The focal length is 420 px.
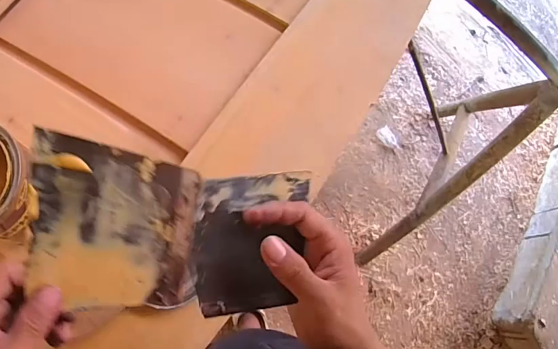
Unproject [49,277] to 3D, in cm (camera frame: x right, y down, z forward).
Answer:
(-13.4, 5.9, 21.2)

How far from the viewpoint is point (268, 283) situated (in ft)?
0.977

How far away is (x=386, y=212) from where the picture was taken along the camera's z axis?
1463mm

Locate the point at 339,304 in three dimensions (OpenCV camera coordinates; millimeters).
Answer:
(44, 85, 272)

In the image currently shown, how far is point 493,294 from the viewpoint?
1485 millimetres

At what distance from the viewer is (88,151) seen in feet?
0.701

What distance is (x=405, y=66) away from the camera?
65.59 inches

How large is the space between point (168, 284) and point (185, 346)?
182 millimetres

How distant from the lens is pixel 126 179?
225mm

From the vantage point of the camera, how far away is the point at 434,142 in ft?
5.301

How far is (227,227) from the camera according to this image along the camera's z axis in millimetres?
289

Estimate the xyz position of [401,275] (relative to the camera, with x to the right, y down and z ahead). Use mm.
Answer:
(453, 332, 1422)

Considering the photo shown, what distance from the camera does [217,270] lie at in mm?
285
